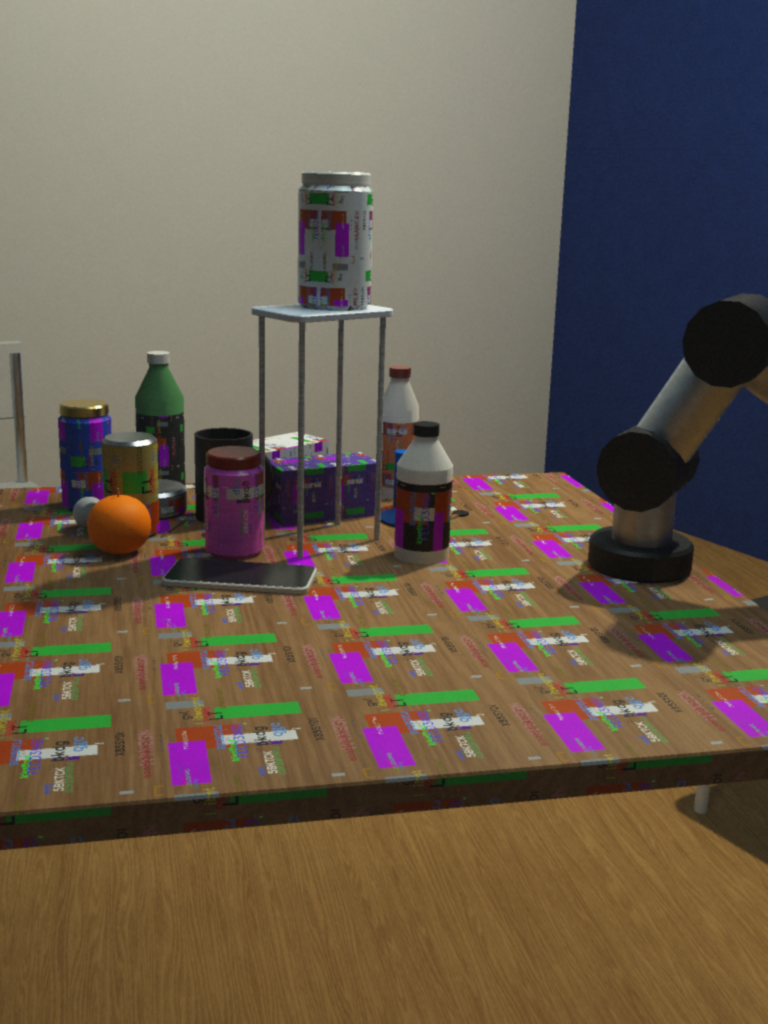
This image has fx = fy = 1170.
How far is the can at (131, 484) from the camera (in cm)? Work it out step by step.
Actual size: about 6.4 cm
Opposite edges: (103, 485), (157, 484)
Apparent size = sqrt((157 - 103)^2 + (485 - 484)^2) = 54 px
Distance = focal length * actual size / apparent size = 1170 * 6.4 / 54 = 138.7 cm
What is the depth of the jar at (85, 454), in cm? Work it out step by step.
Actual size: about 12.6 cm
Opposite edges: (85, 399), (85, 497)
Apparent size = 497 - 399 = 98 px
Distance = focal length * actual size / apparent size = 1170 * 12.6 / 98 = 150.4 cm
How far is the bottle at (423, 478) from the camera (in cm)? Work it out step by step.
Actual size: about 16.6 cm
Opposite edges: (421, 563), (426, 421)
Apparent size = sqrt((426 - 421)^2 + (563 - 421)^2) = 142 px
Distance = focal length * actual size / apparent size = 1170 * 16.6 / 142 = 136.8 cm
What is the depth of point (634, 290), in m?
4.608
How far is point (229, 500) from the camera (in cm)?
133.8
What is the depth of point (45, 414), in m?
3.885
